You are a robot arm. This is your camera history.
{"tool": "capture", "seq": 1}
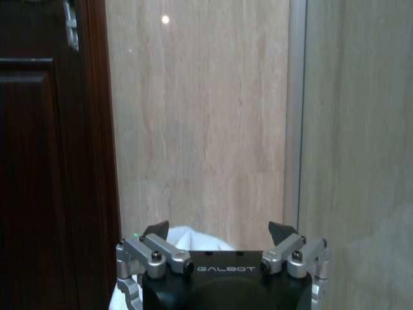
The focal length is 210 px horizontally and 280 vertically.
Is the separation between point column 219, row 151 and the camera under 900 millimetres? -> Yes.
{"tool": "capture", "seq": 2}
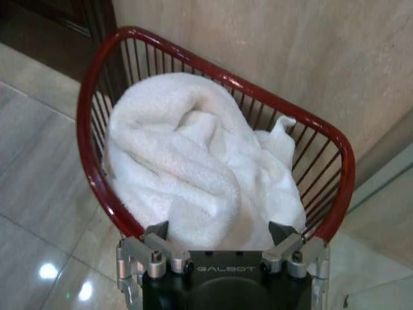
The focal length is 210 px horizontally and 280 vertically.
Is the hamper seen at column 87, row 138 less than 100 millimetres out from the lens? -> No.
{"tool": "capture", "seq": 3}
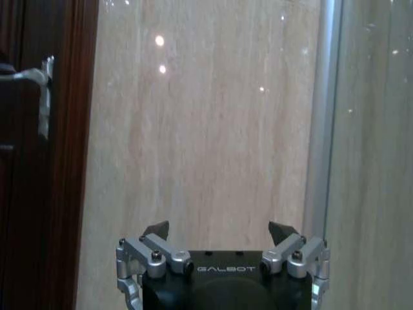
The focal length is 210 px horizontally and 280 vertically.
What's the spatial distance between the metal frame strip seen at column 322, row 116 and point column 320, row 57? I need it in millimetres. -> 118
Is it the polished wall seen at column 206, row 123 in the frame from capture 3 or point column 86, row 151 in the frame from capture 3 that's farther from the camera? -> polished wall seen at column 206, row 123 in the frame from capture 3
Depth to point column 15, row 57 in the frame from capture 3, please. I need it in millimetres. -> 480
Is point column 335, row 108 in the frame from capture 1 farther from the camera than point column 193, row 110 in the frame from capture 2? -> Yes.
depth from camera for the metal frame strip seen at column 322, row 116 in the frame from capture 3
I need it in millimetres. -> 523
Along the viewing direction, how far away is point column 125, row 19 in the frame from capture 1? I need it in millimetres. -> 556
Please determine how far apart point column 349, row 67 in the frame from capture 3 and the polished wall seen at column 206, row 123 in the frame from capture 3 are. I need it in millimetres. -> 415
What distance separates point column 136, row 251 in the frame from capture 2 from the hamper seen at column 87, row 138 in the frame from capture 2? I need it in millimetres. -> 167
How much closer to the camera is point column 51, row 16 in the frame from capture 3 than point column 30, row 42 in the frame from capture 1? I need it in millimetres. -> 121
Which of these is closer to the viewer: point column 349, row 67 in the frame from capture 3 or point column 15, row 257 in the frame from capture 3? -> point column 15, row 257 in the frame from capture 3
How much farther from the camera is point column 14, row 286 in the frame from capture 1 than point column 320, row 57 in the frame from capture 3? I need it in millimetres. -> 163
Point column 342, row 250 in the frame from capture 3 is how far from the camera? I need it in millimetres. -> 576
